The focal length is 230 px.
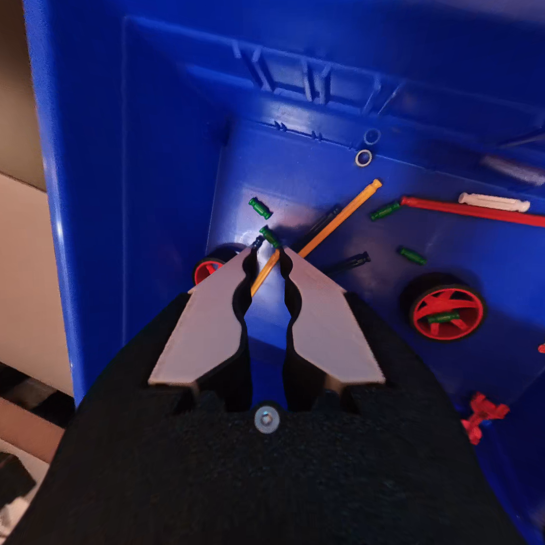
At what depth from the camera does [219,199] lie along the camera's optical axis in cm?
17.1

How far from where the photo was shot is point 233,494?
4.1cm

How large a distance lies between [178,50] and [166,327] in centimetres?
10.4

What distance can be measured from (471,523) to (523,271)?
0.556 feet

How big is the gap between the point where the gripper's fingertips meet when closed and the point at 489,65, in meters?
0.115

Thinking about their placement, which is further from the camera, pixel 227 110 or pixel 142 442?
pixel 227 110

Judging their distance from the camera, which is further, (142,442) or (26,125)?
(26,125)

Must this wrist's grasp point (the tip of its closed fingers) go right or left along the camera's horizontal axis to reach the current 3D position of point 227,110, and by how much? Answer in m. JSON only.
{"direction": "left", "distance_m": 0.027}

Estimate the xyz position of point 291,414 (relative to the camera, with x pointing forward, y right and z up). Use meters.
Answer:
(0.052, 0.004, -0.032)

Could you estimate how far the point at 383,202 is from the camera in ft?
0.482

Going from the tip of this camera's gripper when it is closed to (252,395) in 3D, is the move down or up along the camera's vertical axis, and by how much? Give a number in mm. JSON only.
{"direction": "down", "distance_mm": 111}

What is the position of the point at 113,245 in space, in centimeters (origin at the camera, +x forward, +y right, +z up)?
(10.6, -7.4, 1.2)

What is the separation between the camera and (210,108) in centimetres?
13.4

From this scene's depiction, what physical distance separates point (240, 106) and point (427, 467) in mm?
158

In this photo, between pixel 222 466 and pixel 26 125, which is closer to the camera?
pixel 222 466

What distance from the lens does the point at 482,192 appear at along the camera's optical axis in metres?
0.134

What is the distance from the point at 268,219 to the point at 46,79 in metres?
0.120

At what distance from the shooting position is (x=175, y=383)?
6.2 cm

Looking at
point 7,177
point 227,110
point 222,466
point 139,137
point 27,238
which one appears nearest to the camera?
point 222,466

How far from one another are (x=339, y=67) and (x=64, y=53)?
0.083 meters

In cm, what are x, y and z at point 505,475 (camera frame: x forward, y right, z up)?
(15.9, 16.3, -14.1)

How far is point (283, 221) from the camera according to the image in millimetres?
165

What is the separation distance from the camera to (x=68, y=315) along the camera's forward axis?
0.100 metres

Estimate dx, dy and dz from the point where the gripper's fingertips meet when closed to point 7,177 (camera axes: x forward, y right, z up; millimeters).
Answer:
(55, -240, 70)

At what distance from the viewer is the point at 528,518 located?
14.4 centimetres

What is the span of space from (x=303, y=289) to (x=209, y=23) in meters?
0.091

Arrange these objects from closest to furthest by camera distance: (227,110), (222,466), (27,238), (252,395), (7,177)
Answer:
(222,466) → (227,110) → (252,395) → (7,177) → (27,238)
